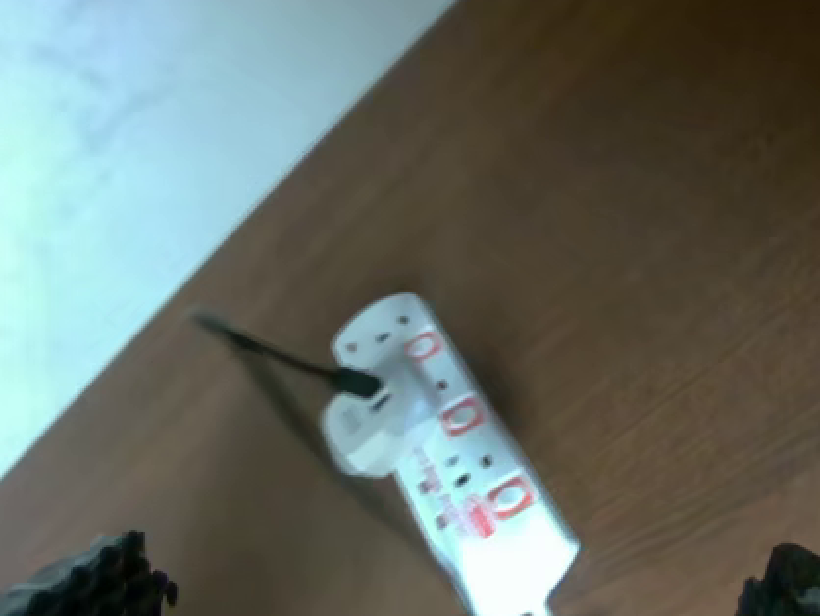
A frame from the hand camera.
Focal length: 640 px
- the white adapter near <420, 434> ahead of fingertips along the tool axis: 233mm
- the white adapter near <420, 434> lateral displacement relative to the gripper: left by 24mm
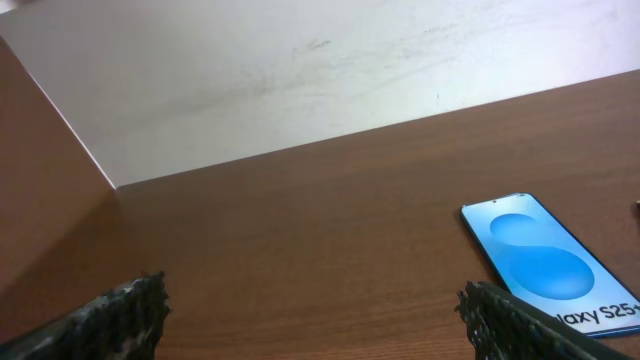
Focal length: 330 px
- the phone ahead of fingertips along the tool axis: 131mm
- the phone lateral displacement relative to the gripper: right by 189mm
